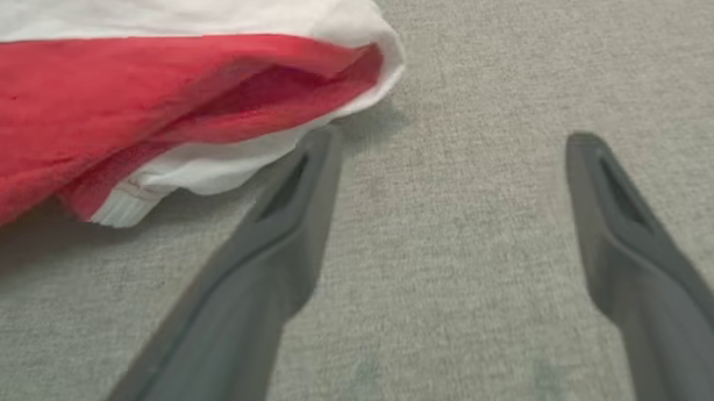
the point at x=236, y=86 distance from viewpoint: 17.9 cm
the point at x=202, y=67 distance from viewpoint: 16.5 cm
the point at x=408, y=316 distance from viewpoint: 16.5 cm
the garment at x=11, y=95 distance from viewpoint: 17.3 cm
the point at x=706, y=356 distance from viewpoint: 6.1 cm
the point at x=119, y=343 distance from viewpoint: 17.7 cm
